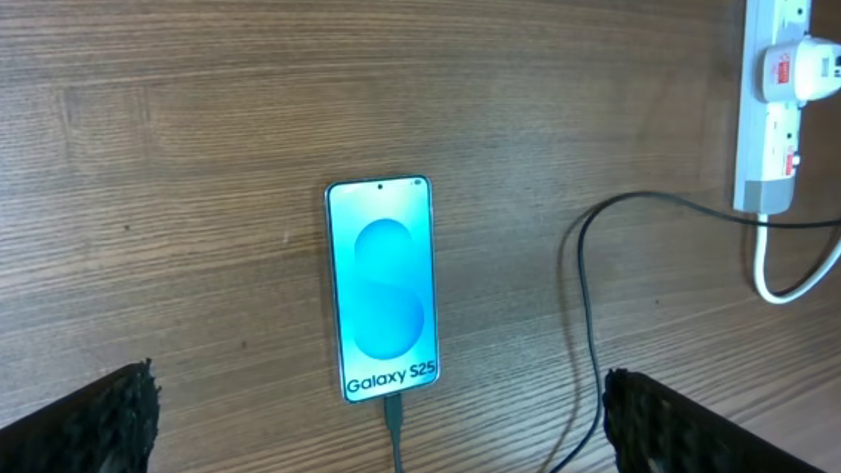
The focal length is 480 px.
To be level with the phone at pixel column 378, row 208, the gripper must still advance 0.21 m.
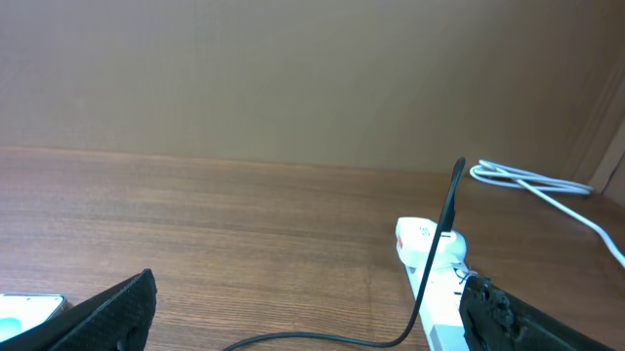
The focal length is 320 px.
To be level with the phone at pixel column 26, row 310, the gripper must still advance 0.13 m.
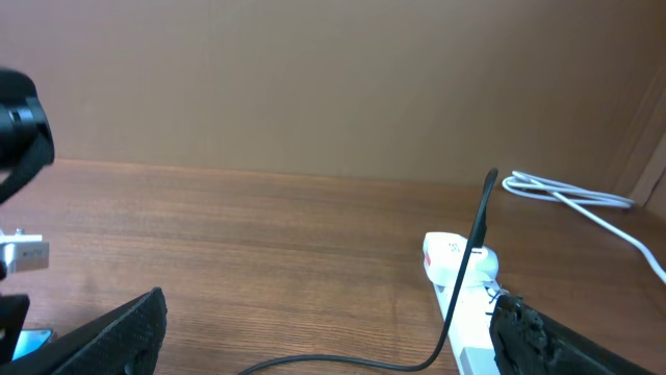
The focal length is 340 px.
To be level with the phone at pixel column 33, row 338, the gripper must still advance 0.13 m.
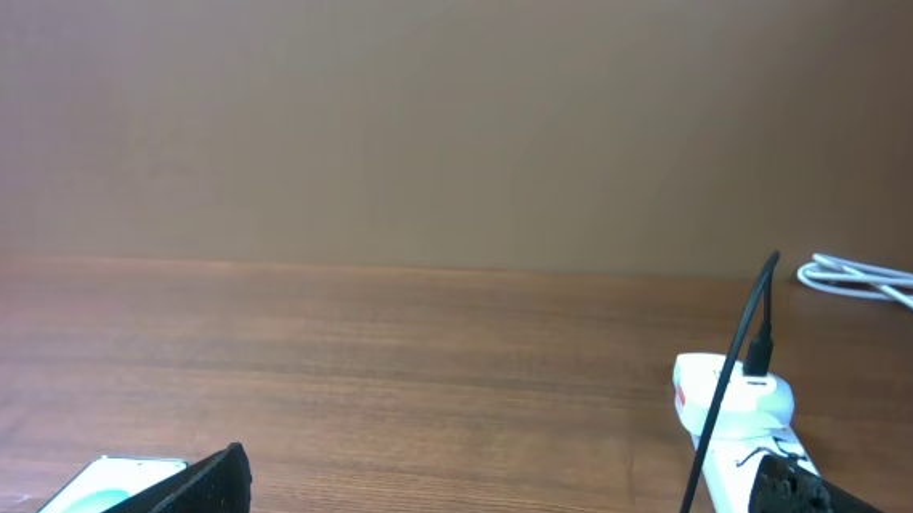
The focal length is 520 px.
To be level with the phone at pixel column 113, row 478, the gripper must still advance 0.17 m.
